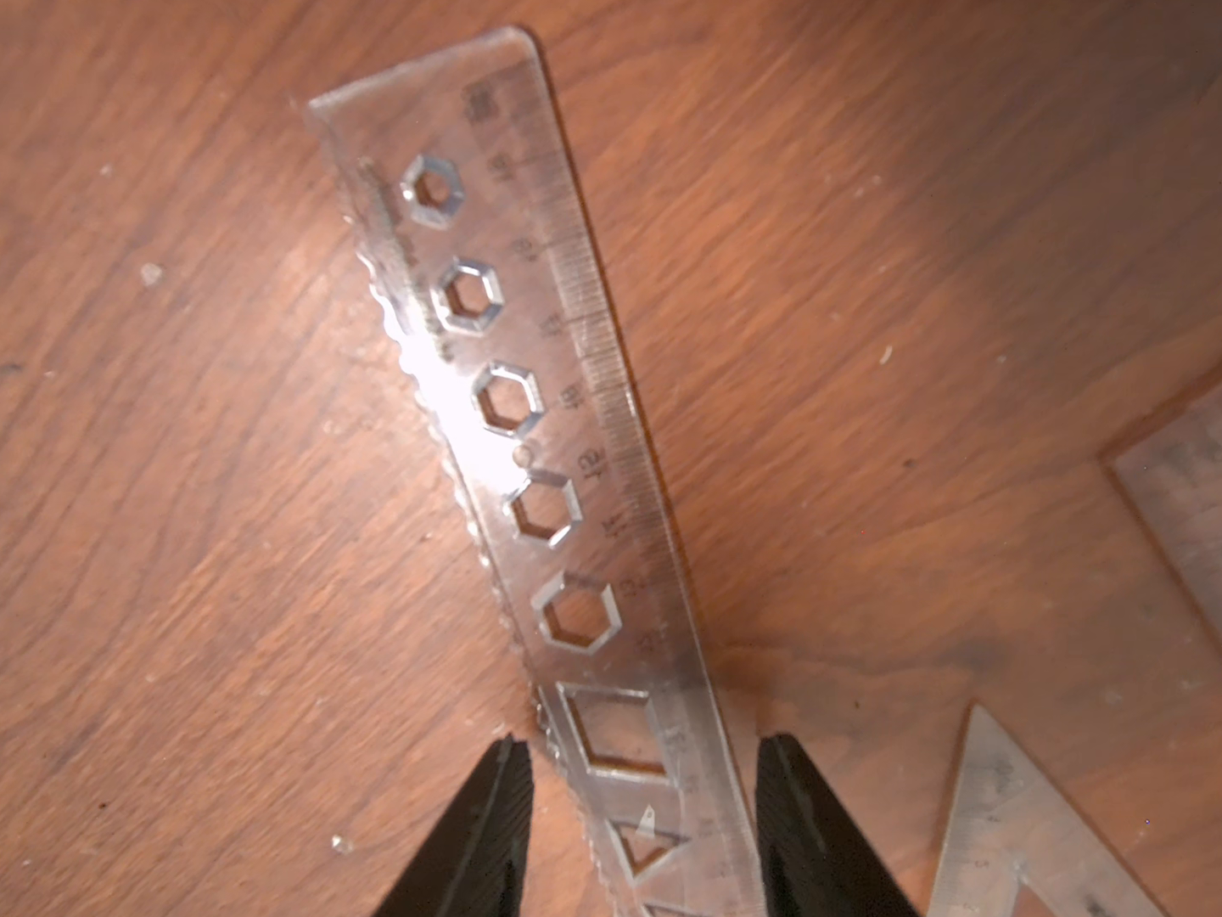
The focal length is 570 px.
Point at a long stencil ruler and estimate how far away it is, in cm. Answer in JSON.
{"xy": [445, 148], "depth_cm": 7.6}
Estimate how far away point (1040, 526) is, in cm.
8.9
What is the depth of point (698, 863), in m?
0.111
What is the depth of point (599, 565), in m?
0.093
